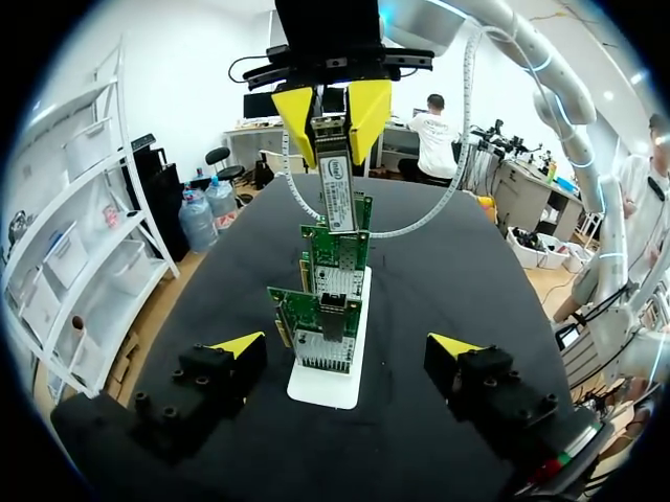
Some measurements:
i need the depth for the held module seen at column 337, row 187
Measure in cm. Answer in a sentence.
The camera is separated from the held module seen at column 337, row 187 by 11 centimetres.

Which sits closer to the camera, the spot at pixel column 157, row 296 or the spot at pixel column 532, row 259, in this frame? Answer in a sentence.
Between the spot at pixel column 157, row 296 and the spot at pixel column 532, row 259, the lens is nearest to the spot at pixel column 157, row 296.

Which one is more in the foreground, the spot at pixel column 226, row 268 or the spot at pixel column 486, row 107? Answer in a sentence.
In the depth comparison of the spot at pixel column 226, row 268 and the spot at pixel column 486, row 107, the closer one is the spot at pixel column 226, row 268.

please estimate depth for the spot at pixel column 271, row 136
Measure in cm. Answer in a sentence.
In this image, the depth of the spot at pixel column 271, row 136 is roughly 267 centimetres.

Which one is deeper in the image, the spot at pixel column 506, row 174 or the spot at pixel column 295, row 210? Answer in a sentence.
In terms of distance to the camera, between the spot at pixel column 295, row 210 and the spot at pixel column 506, row 174 the larger belongs to the spot at pixel column 506, row 174.

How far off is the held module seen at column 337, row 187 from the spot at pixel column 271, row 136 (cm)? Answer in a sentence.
The direct distance between the spot at pixel column 271, row 136 and the held module seen at column 337, row 187 works out to 322 centimetres.

